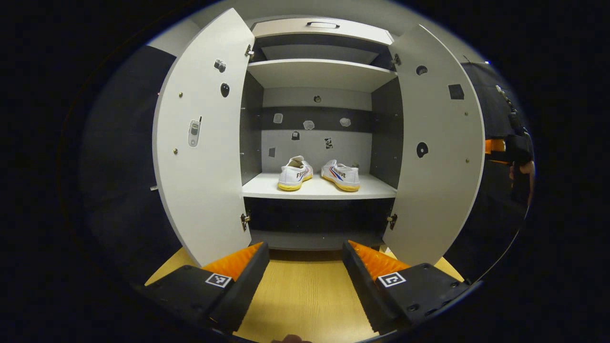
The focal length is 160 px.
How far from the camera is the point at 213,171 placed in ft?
0.875

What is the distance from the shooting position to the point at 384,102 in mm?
465

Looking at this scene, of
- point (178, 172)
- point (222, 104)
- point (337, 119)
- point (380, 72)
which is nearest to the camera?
point (178, 172)

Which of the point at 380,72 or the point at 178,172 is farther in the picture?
the point at 380,72

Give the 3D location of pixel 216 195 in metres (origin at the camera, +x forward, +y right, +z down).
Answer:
(0.276, -0.181, 0.054)

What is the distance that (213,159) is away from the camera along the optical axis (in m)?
0.264

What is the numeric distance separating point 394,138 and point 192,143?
1.776ft

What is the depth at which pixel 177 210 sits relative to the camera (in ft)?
0.517

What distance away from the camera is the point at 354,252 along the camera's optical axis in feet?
0.375

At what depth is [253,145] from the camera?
0.541 metres

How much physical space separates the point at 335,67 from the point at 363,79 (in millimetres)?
140

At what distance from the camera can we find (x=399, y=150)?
0.402m

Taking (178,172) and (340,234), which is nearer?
(178,172)

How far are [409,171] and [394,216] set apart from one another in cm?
16.0

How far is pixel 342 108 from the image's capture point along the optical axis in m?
0.617

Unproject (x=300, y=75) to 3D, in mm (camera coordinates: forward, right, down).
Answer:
(458, -11, -413)

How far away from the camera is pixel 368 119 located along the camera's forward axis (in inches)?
24.80

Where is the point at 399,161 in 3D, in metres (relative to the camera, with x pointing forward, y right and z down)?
(0.404, 0.296, -0.039)

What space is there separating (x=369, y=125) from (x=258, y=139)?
1.656 feet

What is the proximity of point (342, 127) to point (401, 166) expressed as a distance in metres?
0.342

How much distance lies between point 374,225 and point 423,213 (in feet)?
0.898

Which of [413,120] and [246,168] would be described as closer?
[413,120]

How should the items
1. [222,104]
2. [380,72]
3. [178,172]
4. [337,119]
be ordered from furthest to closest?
1. [337,119]
2. [380,72]
3. [222,104]
4. [178,172]
